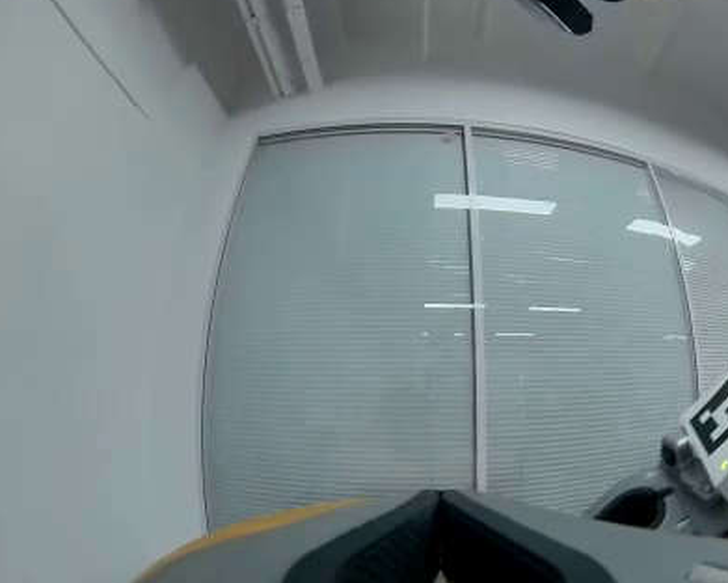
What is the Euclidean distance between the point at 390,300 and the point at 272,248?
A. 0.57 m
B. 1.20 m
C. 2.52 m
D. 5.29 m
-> A.
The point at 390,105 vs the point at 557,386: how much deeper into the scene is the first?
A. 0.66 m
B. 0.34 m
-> A.
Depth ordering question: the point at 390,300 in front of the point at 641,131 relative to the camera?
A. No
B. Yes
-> B.
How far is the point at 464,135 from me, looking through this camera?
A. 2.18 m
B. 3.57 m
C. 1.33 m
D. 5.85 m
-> C.
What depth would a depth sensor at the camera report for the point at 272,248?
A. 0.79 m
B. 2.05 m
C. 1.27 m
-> C.
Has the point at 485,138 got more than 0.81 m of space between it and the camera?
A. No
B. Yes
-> B.
